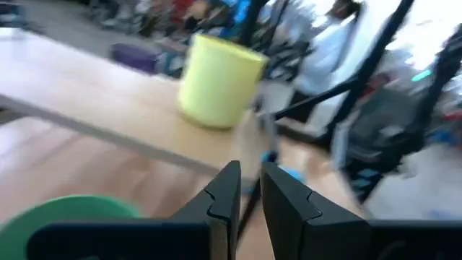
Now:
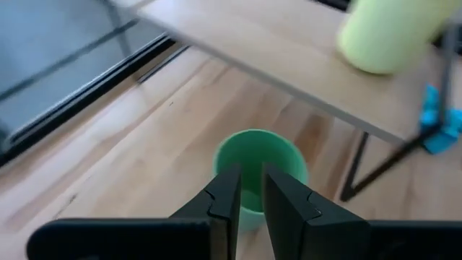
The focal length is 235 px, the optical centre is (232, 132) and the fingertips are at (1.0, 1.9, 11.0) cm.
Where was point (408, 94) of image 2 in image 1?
[248, 144]
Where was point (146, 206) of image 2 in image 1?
out of view
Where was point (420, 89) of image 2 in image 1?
[254, 141]
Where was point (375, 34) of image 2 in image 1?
[209, 89]
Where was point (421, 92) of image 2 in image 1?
[256, 144]
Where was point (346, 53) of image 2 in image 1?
[191, 112]
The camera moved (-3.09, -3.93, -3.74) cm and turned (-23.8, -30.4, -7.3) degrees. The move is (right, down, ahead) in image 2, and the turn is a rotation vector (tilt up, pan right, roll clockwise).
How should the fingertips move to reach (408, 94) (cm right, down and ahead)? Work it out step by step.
Match in image 1: (248, 144)
Lens distortion: small
Without the rotation = (248, 144) rotated by (23.8, 30.4, 7.3) degrees = (407, 44)
Shift in y = 44 - 94 = -50 px
Pixels from centre = 44 - 132 = -88 px
Depth = (focal length * move down - pixels from centre * move ahead) / shift = (235 * (-3.93) - (-88) * (-3.74)) / (-50) = (-923.55 - 329.12) / (-50) = -1252.67 / (-50) = 25.1 cm
Right of the camera ≈ 19.1 cm
Down from the camera ≈ -4.0 cm
Offset = (right, down, depth) - fingertips = (19.1, -4.0, 25.1) - (1.0, 1.9, 11.0) = (18.1, -5.9, 14.1) cm
Is that point where the fingertips would close? no
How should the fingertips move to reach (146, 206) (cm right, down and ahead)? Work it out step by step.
Match in image 1: out of view, so can't triangulate
Estimated depth ≈ 30.3 cm
Right of the camera ≈ -11.3 cm
Down from the camera ≈ 9.7 cm
Offset = (right, down, depth) - fingertips = (-11.3, 9.7, 30.3) - (1.0, 1.9, 11.0) = (-12.3, 7.8, 19.3) cm
Is that point where the fingertips would close? no
